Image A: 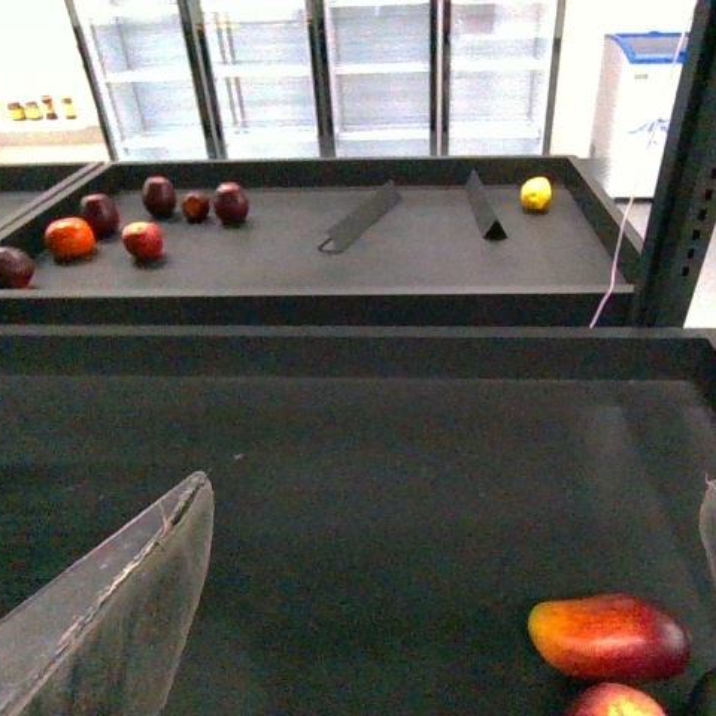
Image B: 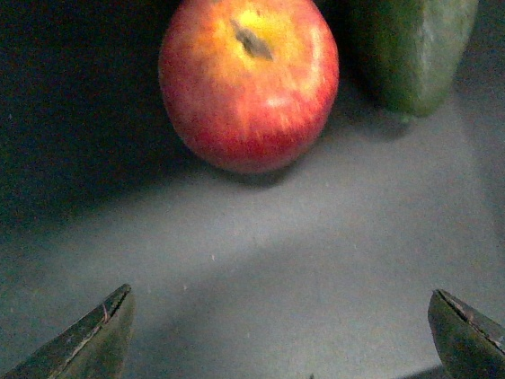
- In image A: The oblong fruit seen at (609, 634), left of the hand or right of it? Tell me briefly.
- Confirmed: right.
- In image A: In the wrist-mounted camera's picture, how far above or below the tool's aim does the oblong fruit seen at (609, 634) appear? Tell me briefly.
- I'd say 34.2 cm down.
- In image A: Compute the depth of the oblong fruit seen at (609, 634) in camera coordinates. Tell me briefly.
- Somewhere near 45.9 cm.
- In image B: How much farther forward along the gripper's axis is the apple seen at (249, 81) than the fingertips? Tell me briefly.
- Around 5.5 cm forward.
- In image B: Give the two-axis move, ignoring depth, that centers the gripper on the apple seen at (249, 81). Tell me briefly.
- Move 0.9 cm left and 4.9 cm up.
